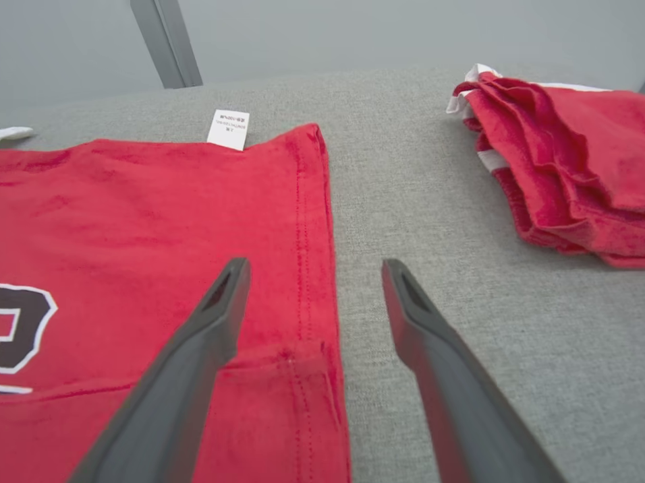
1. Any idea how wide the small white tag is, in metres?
0.026 metres
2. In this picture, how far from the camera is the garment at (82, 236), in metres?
0.201 metres
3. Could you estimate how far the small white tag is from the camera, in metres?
0.242 metres
